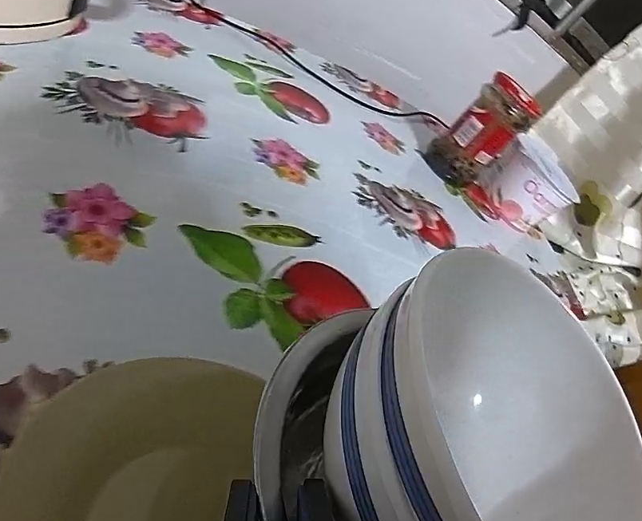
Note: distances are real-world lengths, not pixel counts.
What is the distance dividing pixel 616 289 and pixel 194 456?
0.78 m

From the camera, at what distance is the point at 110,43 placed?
37.1cm

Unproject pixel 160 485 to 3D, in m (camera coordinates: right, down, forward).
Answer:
(-0.056, 0.077, 0.152)

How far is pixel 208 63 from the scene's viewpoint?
42.7 centimetres

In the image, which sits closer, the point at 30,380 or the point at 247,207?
the point at 30,380

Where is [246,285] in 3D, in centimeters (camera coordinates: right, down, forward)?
(-4.1, 1.3, 26.7)

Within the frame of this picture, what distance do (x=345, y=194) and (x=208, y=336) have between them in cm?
19.6

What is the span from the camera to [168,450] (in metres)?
0.16

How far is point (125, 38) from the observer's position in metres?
0.39

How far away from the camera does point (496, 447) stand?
0.477 feet

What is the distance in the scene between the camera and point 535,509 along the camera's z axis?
0.14m

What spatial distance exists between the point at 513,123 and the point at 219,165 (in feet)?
1.04

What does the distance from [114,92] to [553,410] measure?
1.090ft

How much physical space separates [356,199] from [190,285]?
0.18 m

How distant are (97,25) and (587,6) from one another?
703mm

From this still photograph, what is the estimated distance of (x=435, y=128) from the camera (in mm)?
650

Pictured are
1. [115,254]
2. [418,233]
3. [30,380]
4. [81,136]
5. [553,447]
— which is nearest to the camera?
[553,447]

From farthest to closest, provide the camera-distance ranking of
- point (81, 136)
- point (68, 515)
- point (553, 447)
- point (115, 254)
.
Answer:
point (81, 136)
point (115, 254)
point (553, 447)
point (68, 515)

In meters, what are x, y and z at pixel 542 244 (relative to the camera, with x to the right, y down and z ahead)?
(0.293, -0.033, 0.609)

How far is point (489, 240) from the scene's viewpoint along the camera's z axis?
50.7 centimetres

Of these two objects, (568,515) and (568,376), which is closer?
(568,515)

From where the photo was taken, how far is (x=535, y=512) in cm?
13.4

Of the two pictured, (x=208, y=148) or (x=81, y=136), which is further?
(x=208, y=148)
